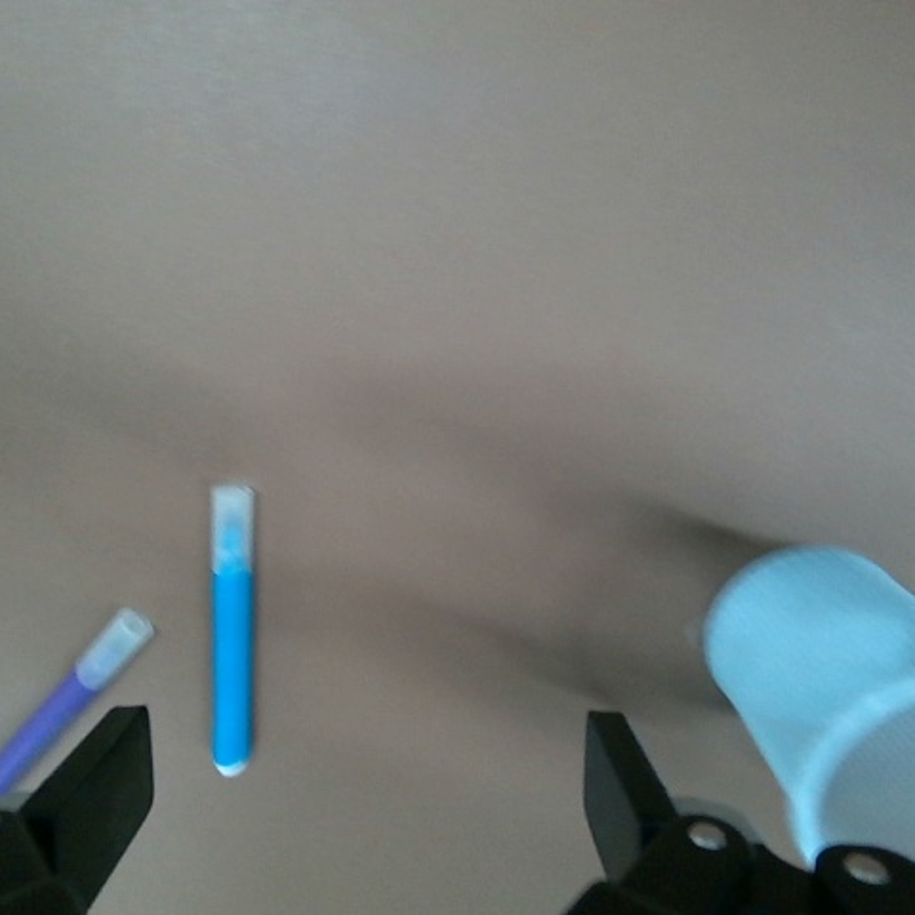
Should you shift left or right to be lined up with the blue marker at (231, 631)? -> Looks like left.
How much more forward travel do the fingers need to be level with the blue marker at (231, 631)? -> Roughly 14.4 cm.
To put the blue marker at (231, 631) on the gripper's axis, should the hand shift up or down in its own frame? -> You'd move down.
